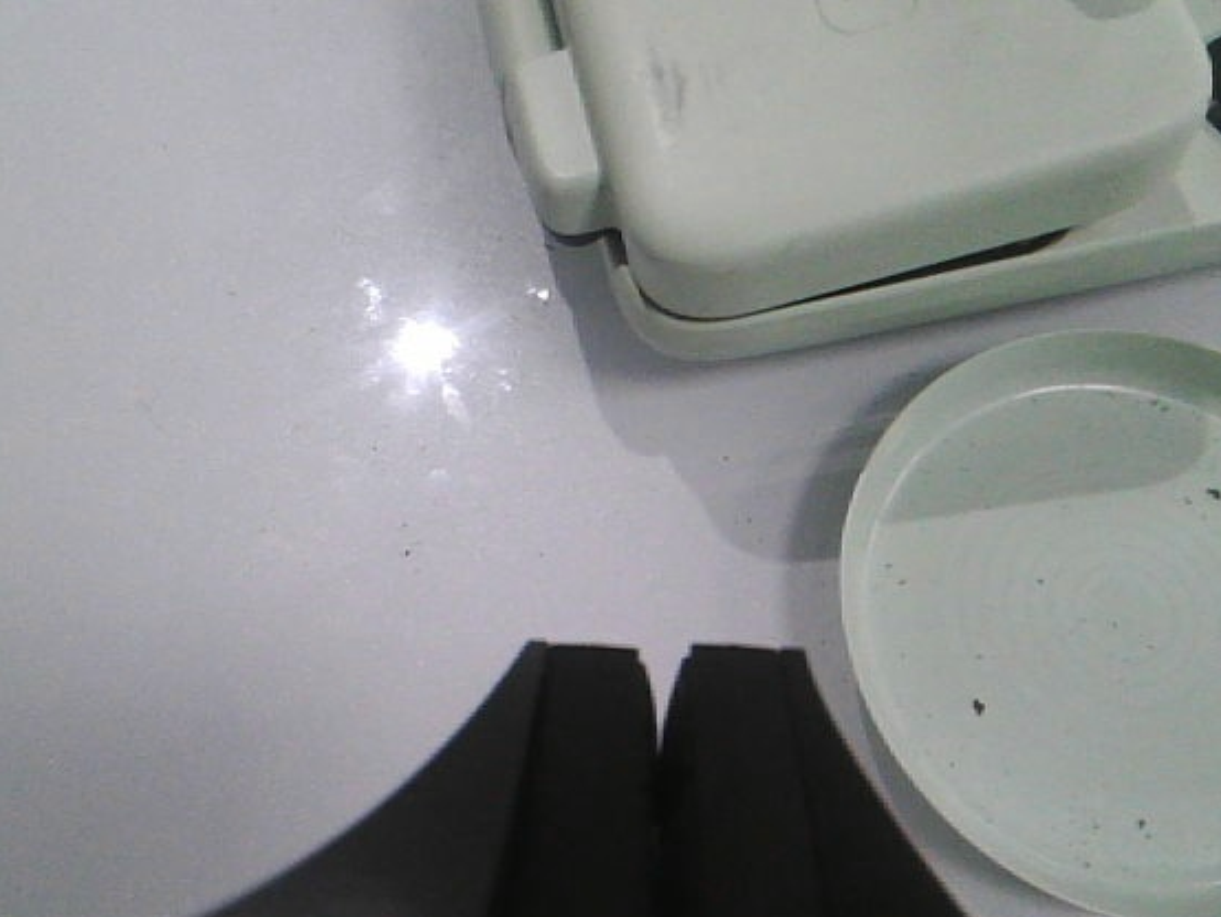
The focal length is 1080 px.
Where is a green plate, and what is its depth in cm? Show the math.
Location: (1107, 554)
Opposite edges: (1105, 333), (1105, 913)
Size in the image = 913 - 333 = 580 px
True size ≈ 18.1 cm
Depth = focal length * true size / size in the image = 1080 * 18.1 / 580 = 33.7 cm
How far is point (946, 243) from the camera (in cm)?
30.5
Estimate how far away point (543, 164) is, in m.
0.31
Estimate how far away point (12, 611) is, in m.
0.34
